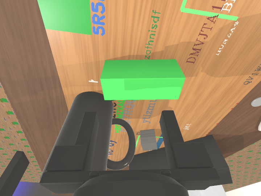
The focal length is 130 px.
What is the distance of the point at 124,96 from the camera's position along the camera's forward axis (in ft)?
0.499

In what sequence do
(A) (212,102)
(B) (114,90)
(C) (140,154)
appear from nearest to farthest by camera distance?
(B) (114,90) → (A) (212,102) → (C) (140,154)

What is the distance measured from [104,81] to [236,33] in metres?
0.153

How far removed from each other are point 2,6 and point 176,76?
0.184 meters

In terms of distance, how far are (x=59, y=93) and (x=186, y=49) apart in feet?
0.626

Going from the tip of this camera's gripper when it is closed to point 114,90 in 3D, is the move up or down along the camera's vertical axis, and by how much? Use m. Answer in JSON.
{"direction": "up", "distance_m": 0.025}

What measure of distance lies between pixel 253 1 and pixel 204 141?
25.0cm

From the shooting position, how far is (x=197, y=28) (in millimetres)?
141

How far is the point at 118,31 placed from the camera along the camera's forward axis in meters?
0.143

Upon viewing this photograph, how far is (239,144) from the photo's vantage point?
12.59 inches

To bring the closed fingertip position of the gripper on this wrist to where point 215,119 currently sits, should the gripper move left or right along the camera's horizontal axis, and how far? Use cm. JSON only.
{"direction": "right", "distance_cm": 16.4}

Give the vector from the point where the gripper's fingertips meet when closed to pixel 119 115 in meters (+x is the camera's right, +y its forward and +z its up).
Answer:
(-0.020, 0.128, -0.016)

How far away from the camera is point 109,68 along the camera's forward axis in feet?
0.493

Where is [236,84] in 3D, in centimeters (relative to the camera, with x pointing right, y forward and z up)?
(15.6, 19.4, 1.9)

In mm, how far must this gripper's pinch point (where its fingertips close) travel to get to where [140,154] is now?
268

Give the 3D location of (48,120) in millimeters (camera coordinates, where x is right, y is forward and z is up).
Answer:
(-156, 252, -42)

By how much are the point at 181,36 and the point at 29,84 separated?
215 millimetres

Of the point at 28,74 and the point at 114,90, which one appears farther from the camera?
the point at 28,74

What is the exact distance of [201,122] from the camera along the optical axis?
0.257 metres

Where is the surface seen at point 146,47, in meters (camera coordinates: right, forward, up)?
(0.019, 0.155, 0.059)

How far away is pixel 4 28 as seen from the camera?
0.142 metres

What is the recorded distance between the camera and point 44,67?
17.4 centimetres

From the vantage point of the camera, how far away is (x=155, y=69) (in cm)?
14.8

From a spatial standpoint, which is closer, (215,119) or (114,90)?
(114,90)

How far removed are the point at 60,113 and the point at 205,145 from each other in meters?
0.296

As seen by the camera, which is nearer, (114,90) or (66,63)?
(114,90)

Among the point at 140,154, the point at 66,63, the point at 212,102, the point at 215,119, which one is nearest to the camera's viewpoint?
the point at 66,63
